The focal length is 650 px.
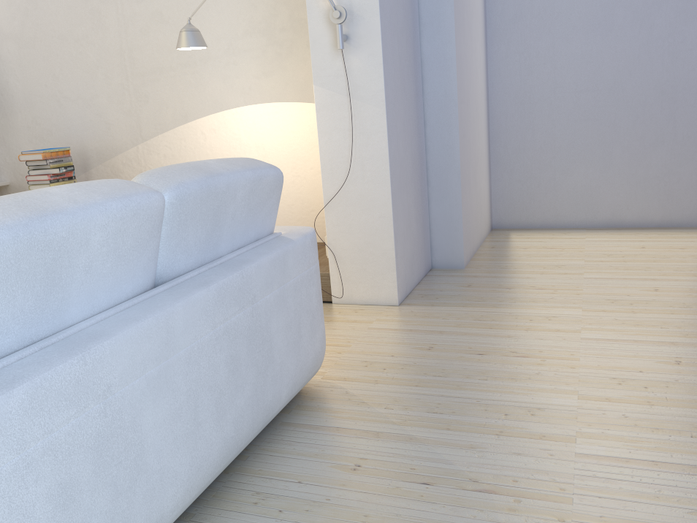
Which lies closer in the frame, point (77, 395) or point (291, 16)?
point (77, 395)

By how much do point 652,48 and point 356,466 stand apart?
3.65m

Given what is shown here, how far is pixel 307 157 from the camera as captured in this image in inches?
155

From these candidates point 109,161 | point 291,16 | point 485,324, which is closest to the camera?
point 485,324

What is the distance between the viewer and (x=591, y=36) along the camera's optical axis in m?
4.30

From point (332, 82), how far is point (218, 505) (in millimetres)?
2008

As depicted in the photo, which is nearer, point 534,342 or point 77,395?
point 77,395

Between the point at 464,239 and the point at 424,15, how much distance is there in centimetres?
127

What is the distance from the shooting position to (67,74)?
14.4ft

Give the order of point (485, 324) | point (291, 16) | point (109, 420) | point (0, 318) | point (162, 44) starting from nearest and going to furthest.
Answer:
point (0, 318), point (109, 420), point (485, 324), point (291, 16), point (162, 44)

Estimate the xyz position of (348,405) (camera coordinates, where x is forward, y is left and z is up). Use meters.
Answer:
(2.18, 0.00, -0.48)

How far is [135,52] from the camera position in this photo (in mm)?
4160

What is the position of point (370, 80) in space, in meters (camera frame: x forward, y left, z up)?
(2.96, -0.10, 0.83)

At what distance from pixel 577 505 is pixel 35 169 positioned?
12.5ft

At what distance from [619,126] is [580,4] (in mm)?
849

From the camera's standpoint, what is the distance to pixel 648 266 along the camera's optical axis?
138 inches

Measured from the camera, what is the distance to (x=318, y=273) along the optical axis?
2.26m

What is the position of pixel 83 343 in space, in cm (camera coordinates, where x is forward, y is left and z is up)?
(125, 51, -16)

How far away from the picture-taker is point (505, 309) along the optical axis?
9.89ft

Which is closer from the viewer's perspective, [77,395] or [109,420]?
[77,395]

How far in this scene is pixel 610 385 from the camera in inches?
85.5

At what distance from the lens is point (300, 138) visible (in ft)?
12.8

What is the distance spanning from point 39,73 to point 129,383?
3884mm
